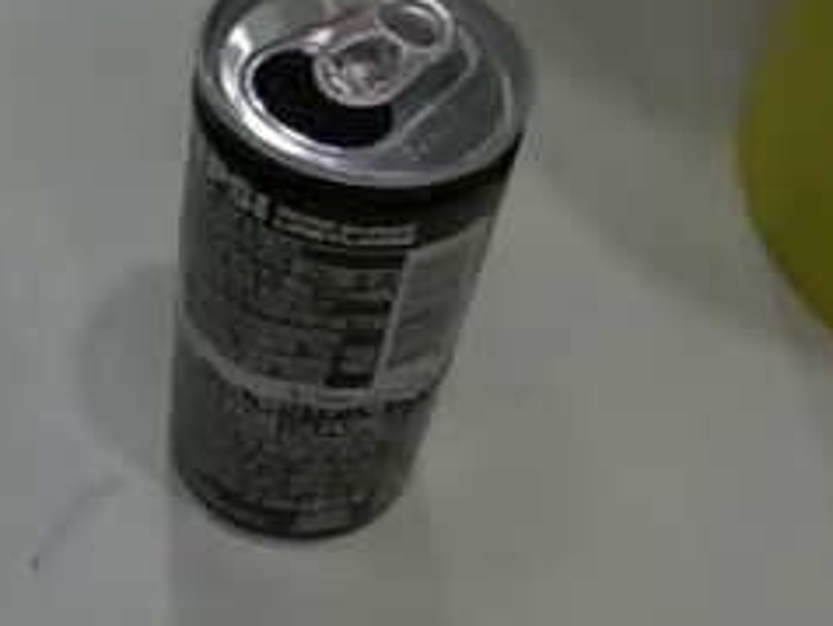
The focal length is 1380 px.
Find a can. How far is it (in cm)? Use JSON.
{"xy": [348, 169], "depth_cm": 19.8}
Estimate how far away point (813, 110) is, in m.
0.317
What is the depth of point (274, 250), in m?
0.209
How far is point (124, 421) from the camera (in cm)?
29.1
